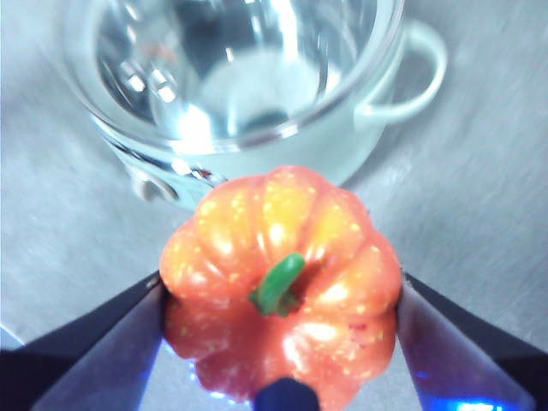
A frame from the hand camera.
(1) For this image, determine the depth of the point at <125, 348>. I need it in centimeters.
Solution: approximately 10 centimeters
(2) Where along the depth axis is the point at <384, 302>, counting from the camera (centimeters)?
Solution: approximately 11 centimeters
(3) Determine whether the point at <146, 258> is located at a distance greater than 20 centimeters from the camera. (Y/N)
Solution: Y
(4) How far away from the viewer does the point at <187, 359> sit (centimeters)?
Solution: approximately 12 centimeters
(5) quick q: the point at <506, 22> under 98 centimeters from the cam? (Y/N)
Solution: Y
